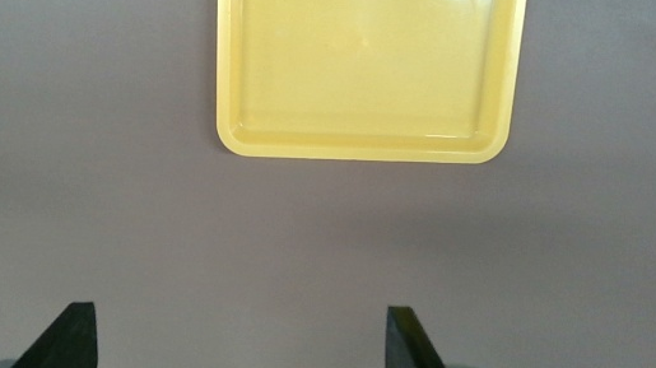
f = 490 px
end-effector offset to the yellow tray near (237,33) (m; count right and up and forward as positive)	(-0.03, +0.13, +0.41)
